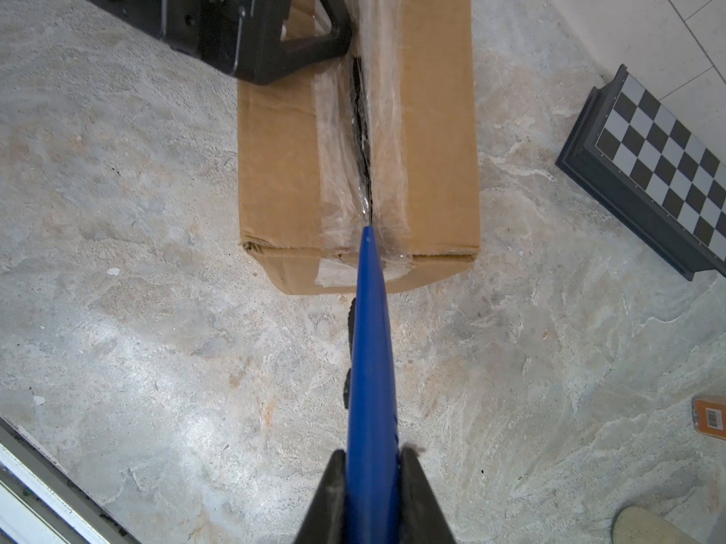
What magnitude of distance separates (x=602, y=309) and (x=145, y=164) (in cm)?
52.2

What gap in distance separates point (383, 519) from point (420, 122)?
0.169m

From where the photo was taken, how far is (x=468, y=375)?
1.068ft

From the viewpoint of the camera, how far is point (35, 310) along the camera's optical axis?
25.5 centimetres

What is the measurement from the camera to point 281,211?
153mm

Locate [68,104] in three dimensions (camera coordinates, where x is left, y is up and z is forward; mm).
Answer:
(258, 138, 283)

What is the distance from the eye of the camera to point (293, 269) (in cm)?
17.9

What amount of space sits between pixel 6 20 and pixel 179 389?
331mm

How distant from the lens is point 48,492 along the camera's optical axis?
0.236m

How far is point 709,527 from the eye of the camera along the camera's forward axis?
0.368 meters

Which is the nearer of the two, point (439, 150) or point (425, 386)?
point (439, 150)

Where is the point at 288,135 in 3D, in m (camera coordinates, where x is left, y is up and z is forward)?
(0.038, 0.064, 0.160)

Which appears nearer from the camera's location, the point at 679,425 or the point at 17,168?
the point at 17,168

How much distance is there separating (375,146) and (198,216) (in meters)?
0.205

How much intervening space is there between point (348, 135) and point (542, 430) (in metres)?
0.360

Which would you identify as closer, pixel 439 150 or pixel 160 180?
pixel 439 150

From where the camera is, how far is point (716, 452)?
385 millimetres

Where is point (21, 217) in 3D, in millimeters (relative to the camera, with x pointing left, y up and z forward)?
(285, 43, 263)

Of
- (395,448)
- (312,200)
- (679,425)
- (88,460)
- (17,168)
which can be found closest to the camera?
(395,448)

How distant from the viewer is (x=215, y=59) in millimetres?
134

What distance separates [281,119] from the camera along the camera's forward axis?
0.160m

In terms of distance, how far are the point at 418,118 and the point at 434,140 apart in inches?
0.55

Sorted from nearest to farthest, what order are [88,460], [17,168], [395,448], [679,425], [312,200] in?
1. [395,448]
2. [312,200]
3. [88,460]
4. [17,168]
5. [679,425]
